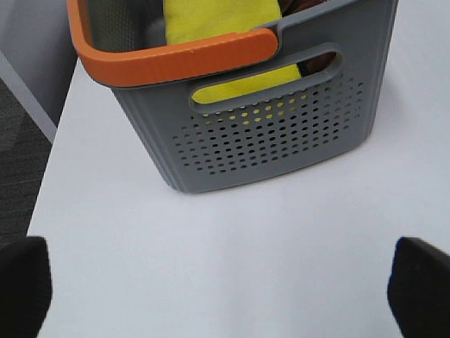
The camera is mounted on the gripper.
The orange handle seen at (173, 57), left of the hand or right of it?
Left
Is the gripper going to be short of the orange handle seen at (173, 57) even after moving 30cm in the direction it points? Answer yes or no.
No
